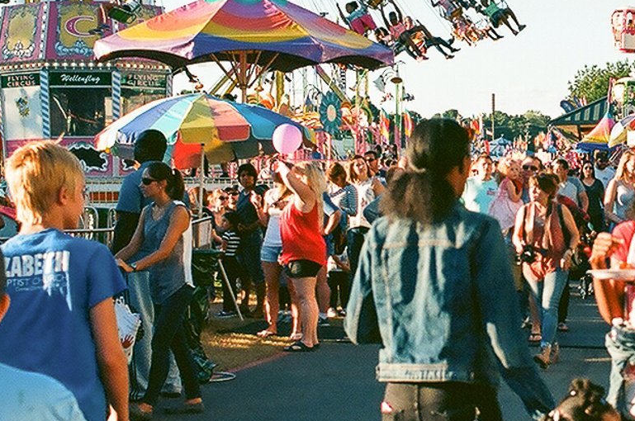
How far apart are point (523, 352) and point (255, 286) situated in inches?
457

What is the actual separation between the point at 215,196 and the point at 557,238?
24.3ft

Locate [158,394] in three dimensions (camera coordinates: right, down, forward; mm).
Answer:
(-1148, 1347, 9908)

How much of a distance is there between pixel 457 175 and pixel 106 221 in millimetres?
18823

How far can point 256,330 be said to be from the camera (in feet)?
47.2

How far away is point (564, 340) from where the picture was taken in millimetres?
13123

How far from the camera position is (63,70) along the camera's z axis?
99.8 feet

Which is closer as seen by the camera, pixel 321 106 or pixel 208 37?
pixel 208 37

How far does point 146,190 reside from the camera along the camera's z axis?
362 inches

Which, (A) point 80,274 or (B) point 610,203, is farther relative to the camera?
(B) point 610,203

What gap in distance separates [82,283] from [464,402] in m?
1.21

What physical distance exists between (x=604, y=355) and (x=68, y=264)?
8743 millimetres

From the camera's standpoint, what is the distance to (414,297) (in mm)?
4166

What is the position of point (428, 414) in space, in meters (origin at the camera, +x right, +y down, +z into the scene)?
(0.34, 0.63, 4.09)

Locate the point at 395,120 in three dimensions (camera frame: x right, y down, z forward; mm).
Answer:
(3245, -3762, 55522)

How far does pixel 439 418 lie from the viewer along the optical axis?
4.07 m

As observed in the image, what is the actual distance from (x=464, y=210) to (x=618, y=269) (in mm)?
734

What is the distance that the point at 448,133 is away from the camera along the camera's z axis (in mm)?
4184

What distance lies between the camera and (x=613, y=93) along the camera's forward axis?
71.0 metres

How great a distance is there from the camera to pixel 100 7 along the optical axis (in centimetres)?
3046

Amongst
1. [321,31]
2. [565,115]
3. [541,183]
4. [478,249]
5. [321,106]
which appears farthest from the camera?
[565,115]

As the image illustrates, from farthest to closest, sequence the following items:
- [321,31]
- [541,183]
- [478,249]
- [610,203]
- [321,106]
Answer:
[321,106], [321,31], [610,203], [541,183], [478,249]

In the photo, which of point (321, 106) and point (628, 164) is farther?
point (321, 106)
